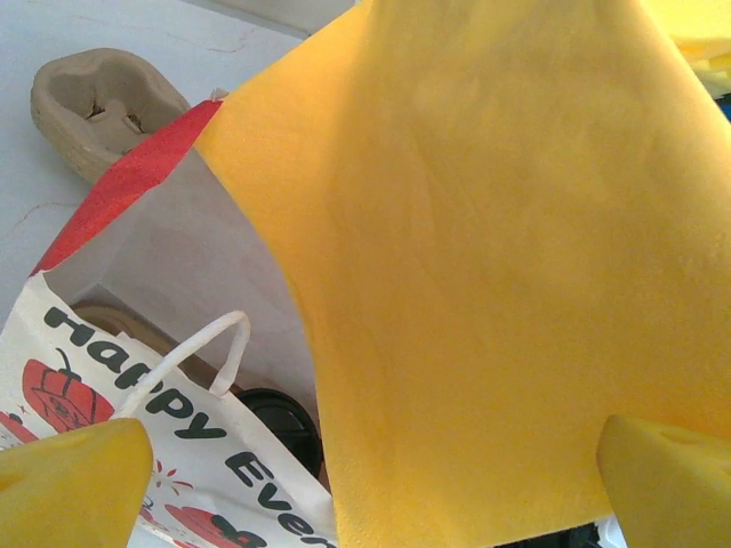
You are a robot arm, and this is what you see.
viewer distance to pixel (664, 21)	105 millimetres
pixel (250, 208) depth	163 millimetres
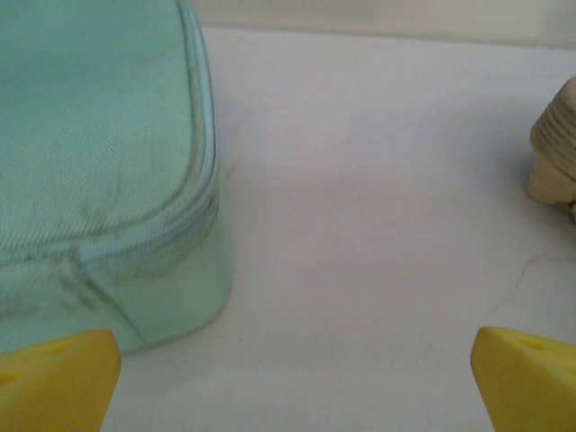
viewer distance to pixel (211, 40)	382 millimetres
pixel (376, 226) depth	236 millimetres
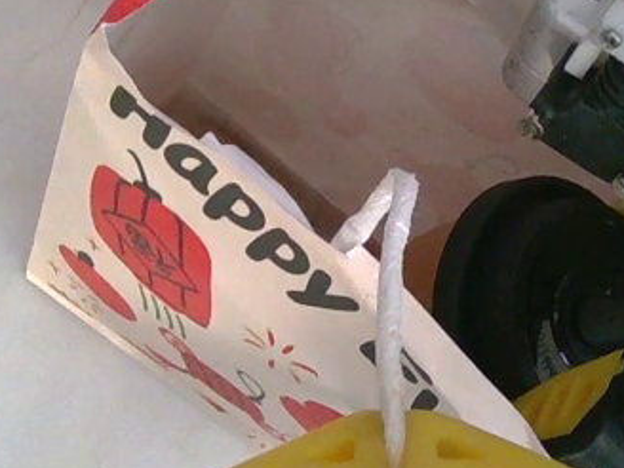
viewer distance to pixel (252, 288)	176 millimetres
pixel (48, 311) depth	377 millimetres
